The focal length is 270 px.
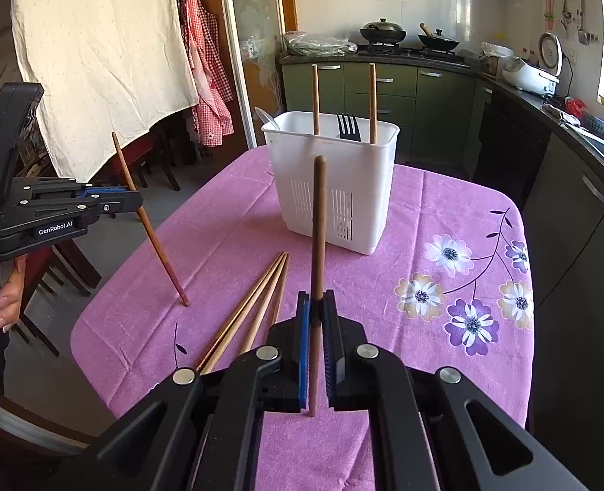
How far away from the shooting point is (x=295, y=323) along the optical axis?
0.098m

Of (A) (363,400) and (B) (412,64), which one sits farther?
(B) (412,64)

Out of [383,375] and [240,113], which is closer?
[383,375]

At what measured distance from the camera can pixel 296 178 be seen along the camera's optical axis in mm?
299

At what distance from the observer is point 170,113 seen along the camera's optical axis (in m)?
1.079

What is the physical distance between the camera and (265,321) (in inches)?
11.38

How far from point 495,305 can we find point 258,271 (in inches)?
12.06

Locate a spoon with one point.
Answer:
[266, 118]

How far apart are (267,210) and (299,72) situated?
148.3 cm

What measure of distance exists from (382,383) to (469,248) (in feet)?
1.108

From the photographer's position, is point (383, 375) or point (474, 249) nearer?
point (383, 375)

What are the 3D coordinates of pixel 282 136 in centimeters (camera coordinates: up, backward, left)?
(11.5, -26.4, 2.2)

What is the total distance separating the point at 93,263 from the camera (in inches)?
56.90

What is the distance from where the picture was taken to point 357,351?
0.078m

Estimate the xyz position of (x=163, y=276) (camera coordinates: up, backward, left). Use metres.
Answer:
(-0.046, -0.349, 0.202)

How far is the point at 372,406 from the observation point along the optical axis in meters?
0.062

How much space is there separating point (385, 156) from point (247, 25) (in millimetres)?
1346

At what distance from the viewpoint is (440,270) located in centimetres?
30.4
